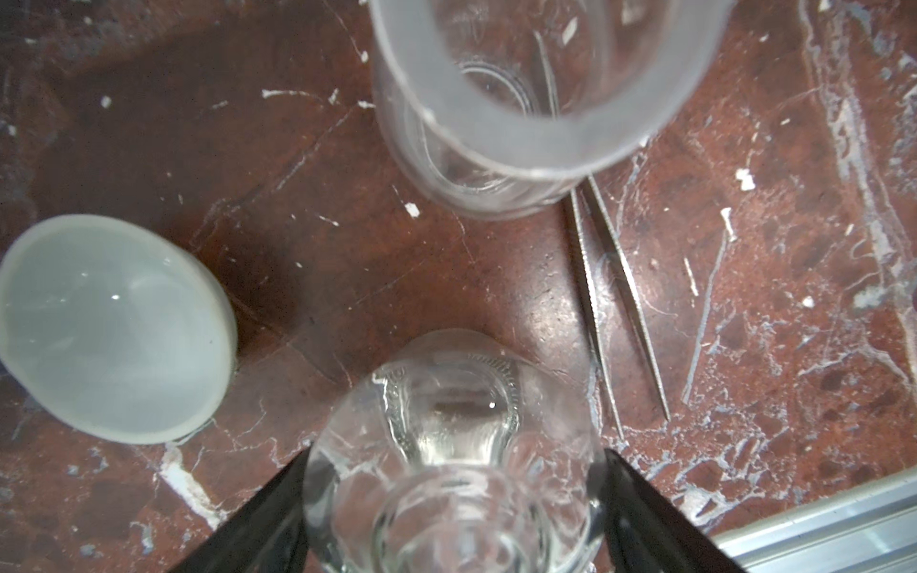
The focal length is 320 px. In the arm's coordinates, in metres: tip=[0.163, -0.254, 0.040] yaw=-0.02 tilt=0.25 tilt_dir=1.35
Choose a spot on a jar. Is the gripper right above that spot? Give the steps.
Jar: pixel (521, 99)
Spot straight below the gripper: (449, 402)
Error right in the image ≈ 0.024 m
Error up in the image ≈ 0.102 m
Image right, in the arm's axes = (cos(yaw), sin(yaw)) = (cos(-0.02), sin(-0.02)) = (1.000, -0.020)
Image up, in the arm's axes = (-sin(yaw), cos(yaw)) = (0.020, 1.000)
Move = error right × image right + error up × image up = 0.024 × (1.000, -0.020) + 0.102 × (0.020, 1.000) = (0.026, 0.102) m
Goal = tip + move = (0.163, -0.254) + (0.026, 0.102) = (0.189, -0.152) m
Distance to move = √(0.026² + 0.102²) = 0.105 m
Lined up (within 0.02 m)? 0.105 ≥ 0.02, so no
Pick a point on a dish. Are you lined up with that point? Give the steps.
Dish: pixel (109, 327)
Spot straight below the gripper: (449, 402)
Error right in the image ≈ -0.107 m
Error up in the image ≈ 0.036 m
Image right, in the arm's axes = (cos(yaw), sin(yaw)) = (cos(-0.02), sin(-0.02)) = (1.000, -0.020)
Image up, in the arm's axes = (-sin(yaw), cos(yaw)) = (0.020, 1.000)
Move = error right × image right + error up × image up = -0.107 × (1.000, -0.020) + 0.036 × (0.020, 1.000) = (-0.106, 0.038) m
Goal = tip + move = (0.163, -0.254) + (-0.106, 0.038) = (0.057, -0.216) m
Distance to move = √((-0.106)² + 0.038²) = 0.113 m
Lined up (within 0.02 m)? 0.113 ≥ 0.02, so no
